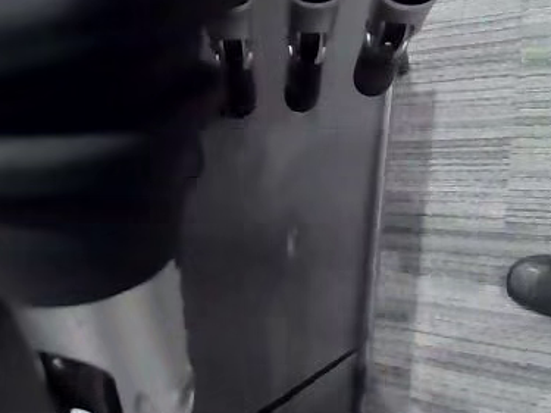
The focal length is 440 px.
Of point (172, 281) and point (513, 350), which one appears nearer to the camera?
point (172, 281)

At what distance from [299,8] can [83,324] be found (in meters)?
0.121

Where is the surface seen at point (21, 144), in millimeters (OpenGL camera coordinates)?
(-27, 7, -45)

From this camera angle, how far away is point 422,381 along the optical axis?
58.0 cm

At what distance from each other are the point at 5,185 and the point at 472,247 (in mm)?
597

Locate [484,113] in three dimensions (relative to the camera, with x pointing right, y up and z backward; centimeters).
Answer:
(25.9, 11.6, -58.6)

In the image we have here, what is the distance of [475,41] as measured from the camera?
0.600 metres

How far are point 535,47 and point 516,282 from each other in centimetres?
28.6

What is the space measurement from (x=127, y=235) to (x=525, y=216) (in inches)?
23.29

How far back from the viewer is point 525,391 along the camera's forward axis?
1.758 ft

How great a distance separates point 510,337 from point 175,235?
58.4 centimetres

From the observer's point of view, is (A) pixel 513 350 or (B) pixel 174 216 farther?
(A) pixel 513 350

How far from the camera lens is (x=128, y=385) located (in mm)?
61

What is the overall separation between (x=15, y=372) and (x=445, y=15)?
66.5 cm

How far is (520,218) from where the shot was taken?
1.827 feet

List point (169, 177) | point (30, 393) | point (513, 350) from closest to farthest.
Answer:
point (169, 177) < point (30, 393) < point (513, 350)

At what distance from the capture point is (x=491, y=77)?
588mm

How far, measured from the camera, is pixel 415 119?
24.34 inches

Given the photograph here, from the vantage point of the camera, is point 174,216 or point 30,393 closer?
point 174,216

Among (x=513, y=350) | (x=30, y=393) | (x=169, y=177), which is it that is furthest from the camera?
(x=513, y=350)

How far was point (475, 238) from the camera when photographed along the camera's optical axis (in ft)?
1.884

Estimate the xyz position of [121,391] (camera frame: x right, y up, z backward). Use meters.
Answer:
(-0.022, -0.026, -0.061)

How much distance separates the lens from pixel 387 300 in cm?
60.7
